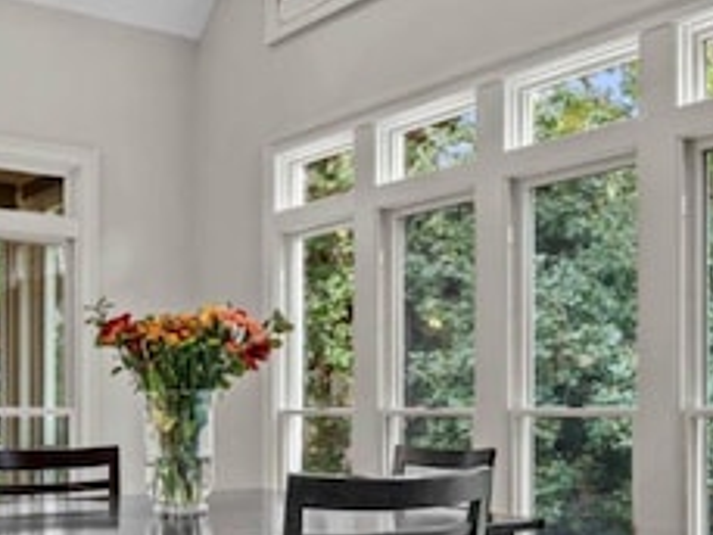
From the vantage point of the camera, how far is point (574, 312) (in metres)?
4.50

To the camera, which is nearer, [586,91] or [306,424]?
[586,91]

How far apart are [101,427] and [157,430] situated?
3470 mm

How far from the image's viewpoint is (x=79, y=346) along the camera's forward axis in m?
6.57

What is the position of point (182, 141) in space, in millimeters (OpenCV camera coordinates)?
(-951, -688, 6986)

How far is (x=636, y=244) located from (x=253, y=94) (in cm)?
287

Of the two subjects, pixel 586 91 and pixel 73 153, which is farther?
pixel 73 153

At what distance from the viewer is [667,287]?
3.98m

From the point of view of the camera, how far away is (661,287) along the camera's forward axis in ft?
13.1

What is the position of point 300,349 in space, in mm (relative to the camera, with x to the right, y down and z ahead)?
(-275, 426, 6170)

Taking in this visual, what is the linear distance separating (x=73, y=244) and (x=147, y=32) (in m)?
1.24

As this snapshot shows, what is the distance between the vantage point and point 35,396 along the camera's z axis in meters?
6.50

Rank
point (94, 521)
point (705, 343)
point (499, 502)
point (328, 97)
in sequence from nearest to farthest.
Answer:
point (94, 521), point (705, 343), point (499, 502), point (328, 97)

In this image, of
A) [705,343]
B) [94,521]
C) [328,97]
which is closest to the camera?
[94,521]

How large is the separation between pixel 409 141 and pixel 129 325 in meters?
2.45

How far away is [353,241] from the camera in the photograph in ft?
18.7

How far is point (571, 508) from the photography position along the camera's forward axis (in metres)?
4.42

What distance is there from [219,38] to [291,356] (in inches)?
73.0

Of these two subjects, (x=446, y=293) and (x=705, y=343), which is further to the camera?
(x=446, y=293)

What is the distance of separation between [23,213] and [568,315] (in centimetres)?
324

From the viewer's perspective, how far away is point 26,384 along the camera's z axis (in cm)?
649

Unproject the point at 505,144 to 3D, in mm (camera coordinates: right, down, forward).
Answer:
(593, -479, 4746)

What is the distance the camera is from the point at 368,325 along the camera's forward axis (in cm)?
546
